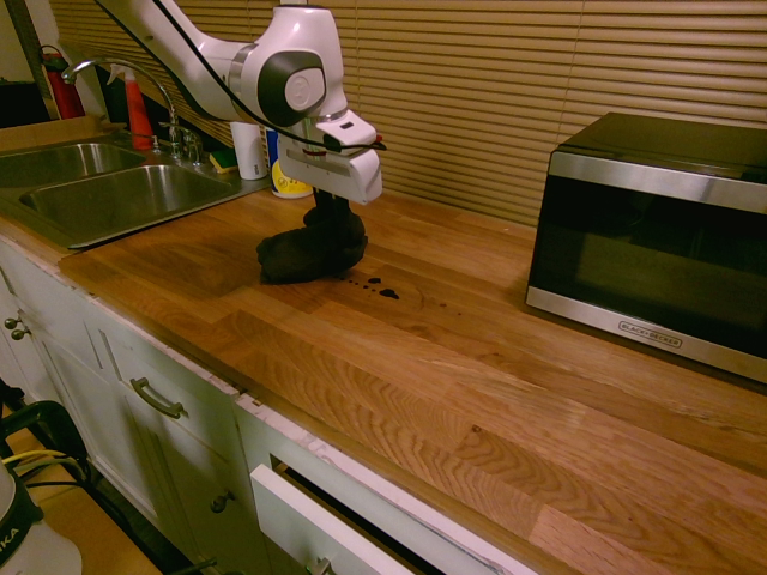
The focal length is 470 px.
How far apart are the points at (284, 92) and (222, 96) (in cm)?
8.3
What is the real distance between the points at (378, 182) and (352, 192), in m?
0.040
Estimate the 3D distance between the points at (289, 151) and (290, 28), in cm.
21.3
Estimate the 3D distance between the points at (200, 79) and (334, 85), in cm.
16.7
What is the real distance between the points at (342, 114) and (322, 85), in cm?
6.9
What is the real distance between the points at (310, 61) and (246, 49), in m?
0.074
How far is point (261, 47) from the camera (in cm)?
53.9
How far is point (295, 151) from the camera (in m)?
0.736
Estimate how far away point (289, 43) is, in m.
0.553
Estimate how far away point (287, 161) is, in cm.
76.0
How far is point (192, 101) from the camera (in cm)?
60.1
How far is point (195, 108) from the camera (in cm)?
61.0
